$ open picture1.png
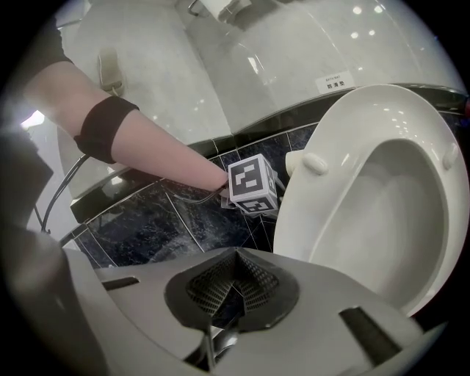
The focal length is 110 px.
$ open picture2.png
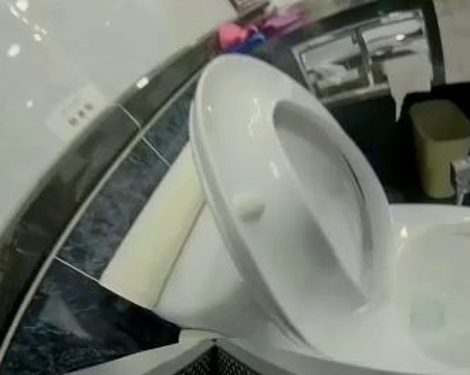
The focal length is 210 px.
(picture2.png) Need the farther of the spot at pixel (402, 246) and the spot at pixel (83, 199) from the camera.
the spot at pixel (402, 246)
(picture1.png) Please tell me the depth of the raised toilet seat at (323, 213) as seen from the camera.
4.5in
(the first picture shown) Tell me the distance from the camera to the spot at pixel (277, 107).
11.4in
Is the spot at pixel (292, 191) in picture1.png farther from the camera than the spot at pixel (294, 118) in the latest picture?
no
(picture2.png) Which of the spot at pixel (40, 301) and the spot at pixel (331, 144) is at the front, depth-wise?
the spot at pixel (40, 301)
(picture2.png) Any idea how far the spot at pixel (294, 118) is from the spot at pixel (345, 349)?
10.7in
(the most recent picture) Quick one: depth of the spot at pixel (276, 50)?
20.2in
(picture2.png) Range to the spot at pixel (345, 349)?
7.2in
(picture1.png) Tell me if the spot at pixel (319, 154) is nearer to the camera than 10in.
yes
